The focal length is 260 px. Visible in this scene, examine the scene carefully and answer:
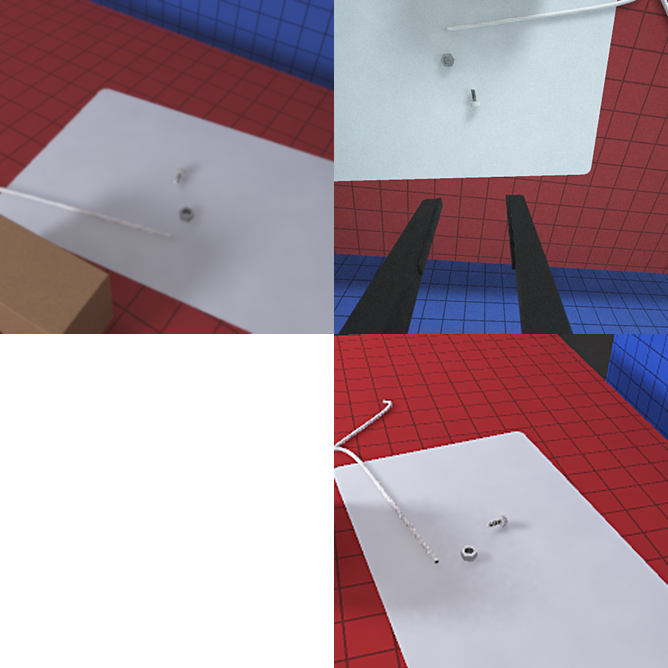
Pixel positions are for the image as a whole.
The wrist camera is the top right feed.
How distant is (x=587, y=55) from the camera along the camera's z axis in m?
0.36

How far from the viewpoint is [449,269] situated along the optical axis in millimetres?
725

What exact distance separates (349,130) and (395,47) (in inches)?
5.61

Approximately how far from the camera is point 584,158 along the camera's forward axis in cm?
42.7

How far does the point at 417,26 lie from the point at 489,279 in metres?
0.62

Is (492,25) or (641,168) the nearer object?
(492,25)

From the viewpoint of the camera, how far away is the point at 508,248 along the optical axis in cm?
49.9

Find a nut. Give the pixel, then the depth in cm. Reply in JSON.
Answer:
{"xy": [443, 60], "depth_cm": 34.6}

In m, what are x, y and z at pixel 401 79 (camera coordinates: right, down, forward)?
(-0.140, -0.123, 0.361)

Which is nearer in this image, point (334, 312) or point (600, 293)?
point (334, 312)

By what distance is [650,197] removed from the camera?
46.6 cm

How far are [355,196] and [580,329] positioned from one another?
58.1cm

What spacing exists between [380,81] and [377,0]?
3.86 inches

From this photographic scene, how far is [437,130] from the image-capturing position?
1.293ft

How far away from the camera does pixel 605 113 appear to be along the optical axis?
0.40 metres

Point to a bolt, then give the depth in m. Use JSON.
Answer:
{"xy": [474, 101], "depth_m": 0.369}

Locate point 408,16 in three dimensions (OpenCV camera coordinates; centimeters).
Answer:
(-11.8, -19.3, 33.0)

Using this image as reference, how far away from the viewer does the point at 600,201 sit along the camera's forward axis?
18.24 inches
